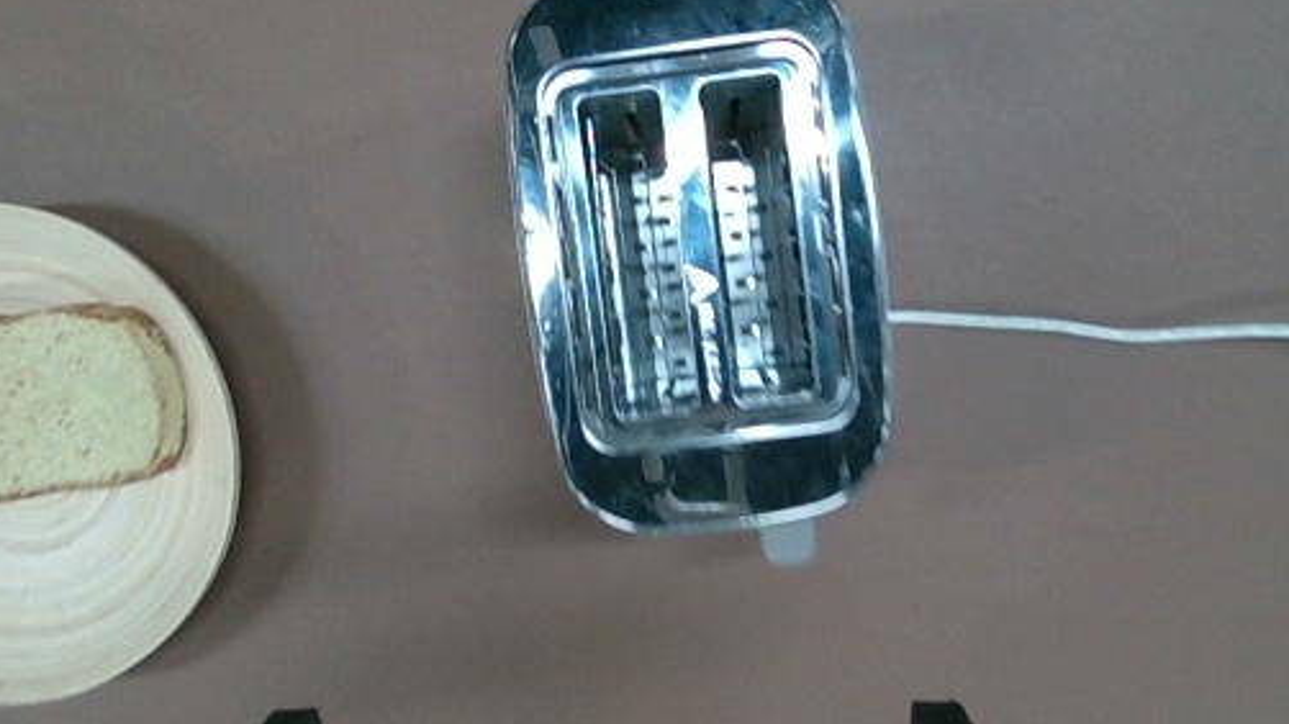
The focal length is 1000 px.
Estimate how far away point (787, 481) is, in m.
0.437
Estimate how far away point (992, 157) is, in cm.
60.3
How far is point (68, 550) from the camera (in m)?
0.617
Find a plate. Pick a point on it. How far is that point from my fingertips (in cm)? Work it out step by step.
Where the fingertips would meet: at (618, 722), depth ≈ 16.4 cm
Plate: at (14, 602), depth ≈ 61.5 cm
Forward = object depth - fingertip depth = 61.5 - 16.4 = 45.1 cm
Right of the fingertips ≈ -40.8 cm
Down from the fingertips ≈ 9.1 cm
Straight-line distance = sqrt(forward^2 + right^2 + down^2) = sqrt(45.1^2 + (-40.8)^2 + 9.1^2) = 61.5 cm
